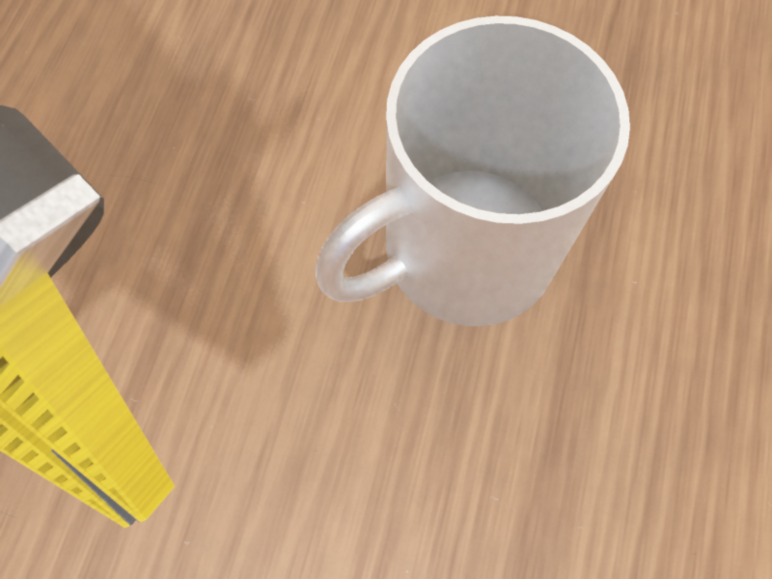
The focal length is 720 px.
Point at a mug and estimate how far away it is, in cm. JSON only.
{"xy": [490, 151], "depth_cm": 32.3}
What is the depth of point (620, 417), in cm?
30.4
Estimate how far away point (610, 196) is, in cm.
34.0
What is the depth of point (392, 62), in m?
0.367
